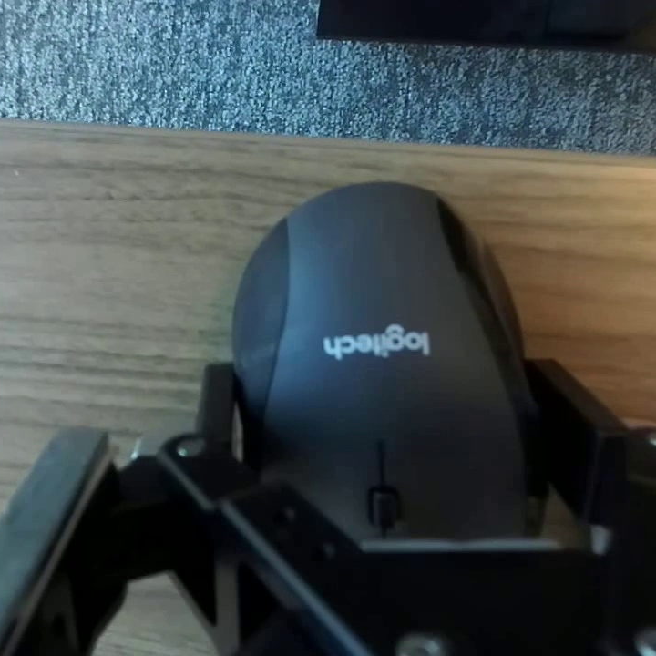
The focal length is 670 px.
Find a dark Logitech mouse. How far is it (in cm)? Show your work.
Location: (388, 413)
Edges: (236, 373), (522, 354)
Apparent span = sqrt((522 - 236)^2 + (373 - 354)^2) = 287 px
Actual span ≈ 6.0 cm
Depth = focal length * actual span / apparent span = 670 * 6.0 / 287 = 14.0 cm
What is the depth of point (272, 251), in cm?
15.1
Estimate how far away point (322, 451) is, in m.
0.13
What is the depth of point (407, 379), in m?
0.13
